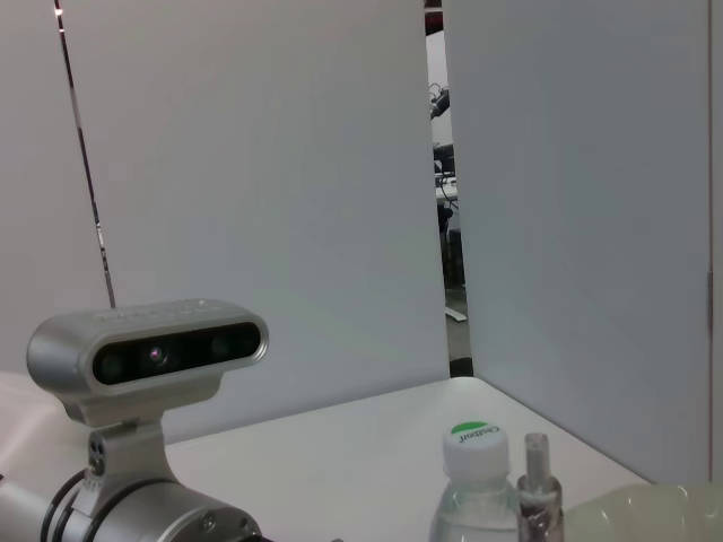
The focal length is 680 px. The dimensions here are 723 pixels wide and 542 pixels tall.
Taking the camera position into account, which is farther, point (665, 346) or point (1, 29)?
point (1, 29)

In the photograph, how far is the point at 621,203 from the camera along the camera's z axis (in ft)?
1.929

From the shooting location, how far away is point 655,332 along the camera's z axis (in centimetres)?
57.8

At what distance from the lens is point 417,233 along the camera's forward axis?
2.836 ft

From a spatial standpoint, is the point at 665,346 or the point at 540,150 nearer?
the point at 665,346

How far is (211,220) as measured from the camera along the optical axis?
77.1 centimetres

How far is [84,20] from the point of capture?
27.19 inches

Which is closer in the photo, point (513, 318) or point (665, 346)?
point (665, 346)

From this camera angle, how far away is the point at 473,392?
860mm

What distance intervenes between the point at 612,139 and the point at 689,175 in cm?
8.6

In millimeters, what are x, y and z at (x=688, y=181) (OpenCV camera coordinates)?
(239, -69, 517)

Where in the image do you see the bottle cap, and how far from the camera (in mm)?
[472, 438], 336 mm

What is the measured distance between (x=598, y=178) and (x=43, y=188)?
21.49 inches

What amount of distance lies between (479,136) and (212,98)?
30.2 cm

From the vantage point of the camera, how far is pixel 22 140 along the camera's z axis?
69.3 cm

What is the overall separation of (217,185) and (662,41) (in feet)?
1.533

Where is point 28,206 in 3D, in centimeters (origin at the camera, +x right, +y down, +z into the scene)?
(-34.8, -6.8, 70.7)

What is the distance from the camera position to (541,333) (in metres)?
0.742
